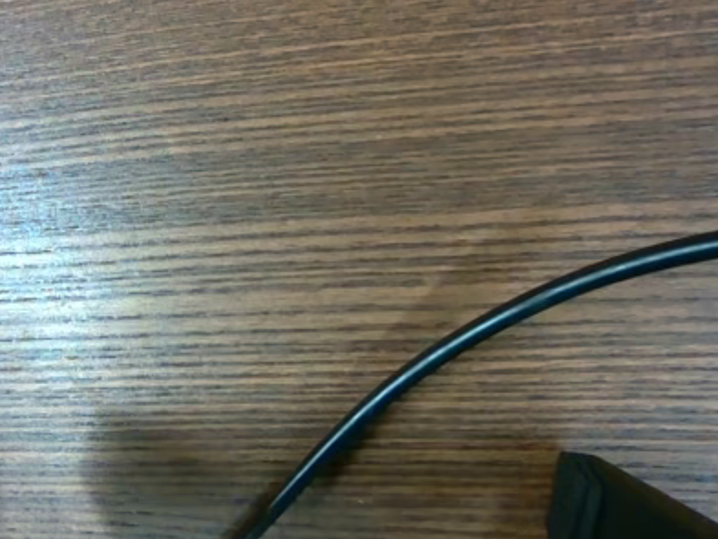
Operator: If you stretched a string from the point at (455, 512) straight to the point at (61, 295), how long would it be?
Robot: The point at (455, 512) and the point at (61, 295) sit about 8.3 centimeters from each other.
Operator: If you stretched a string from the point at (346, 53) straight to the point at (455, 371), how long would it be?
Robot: The point at (346, 53) and the point at (455, 371) sit about 6.0 centimeters from each other.
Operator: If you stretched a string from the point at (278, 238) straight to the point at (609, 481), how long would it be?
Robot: The point at (278, 238) and the point at (609, 481) sit about 6.4 centimeters from each other.
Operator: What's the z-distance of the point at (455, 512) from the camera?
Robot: The point at (455, 512) lies at roughly 10.4 centimeters from the camera.
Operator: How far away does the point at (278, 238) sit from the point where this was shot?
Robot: The point at (278, 238) is at a depth of 10.7 centimeters.
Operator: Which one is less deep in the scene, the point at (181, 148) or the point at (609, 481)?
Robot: Between the point at (181, 148) and the point at (609, 481), the lens is nearest to the point at (609, 481).
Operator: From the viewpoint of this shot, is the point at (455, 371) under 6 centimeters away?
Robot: no
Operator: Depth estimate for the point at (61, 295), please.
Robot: From where the picture was taken, the point at (61, 295) is about 10.9 centimeters away.
